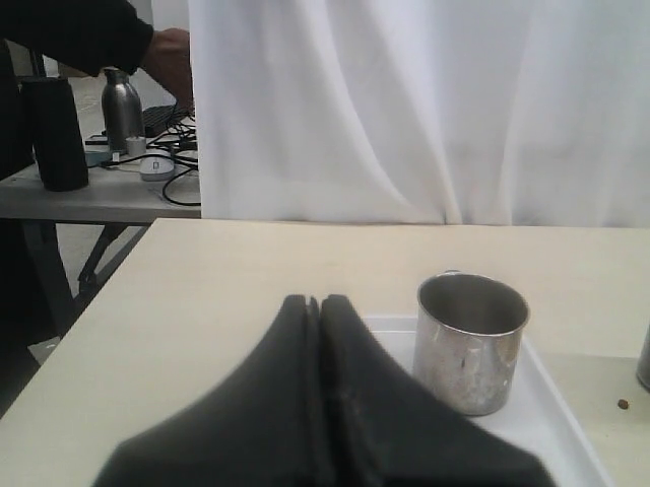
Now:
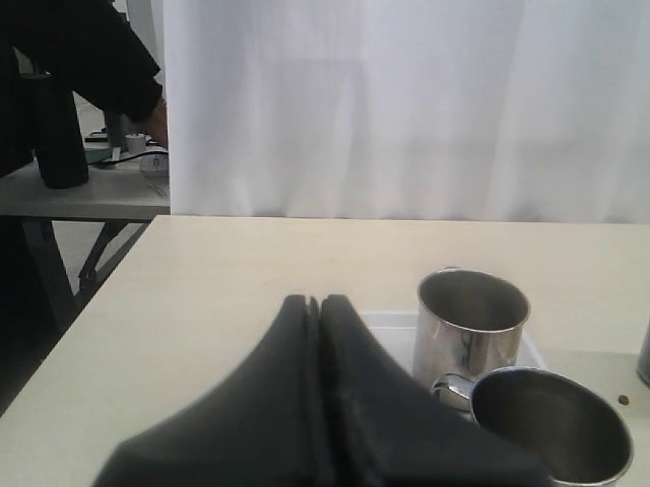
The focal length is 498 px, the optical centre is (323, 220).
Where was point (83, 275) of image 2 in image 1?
[83, 278]
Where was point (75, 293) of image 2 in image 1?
[75, 296]
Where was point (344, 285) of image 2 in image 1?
[347, 289]
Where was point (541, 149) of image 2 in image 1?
[541, 153]
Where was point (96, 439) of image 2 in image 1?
[96, 442]
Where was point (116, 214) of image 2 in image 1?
[116, 217]
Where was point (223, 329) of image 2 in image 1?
[223, 332]
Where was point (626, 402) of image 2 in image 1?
[625, 406]
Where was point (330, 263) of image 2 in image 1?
[330, 266]
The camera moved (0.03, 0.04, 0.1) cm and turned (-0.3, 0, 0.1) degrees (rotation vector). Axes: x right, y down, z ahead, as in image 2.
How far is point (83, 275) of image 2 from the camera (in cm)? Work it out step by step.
Same point in image 1: (83, 278)
Lens distortion: small
Corrected for the turn = (83, 278) rotated by (0.3, 0, -0.1) degrees = (83, 276)
Parallax in y = 276 - 275 = 1 px, too small to triangulate
Estimated depth ≈ 100.5 cm
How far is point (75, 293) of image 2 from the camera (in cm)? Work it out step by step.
Same point in image 1: (75, 296)
Lens distortion: small
Corrected for the turn = (75, 296) rotated by (0.3, 0, -0.1) degrees = (75, 294)
Parallax in y = 294 - 293 = 1 px, too small to triangulate
Estimated depth ≈ 100.2 cm
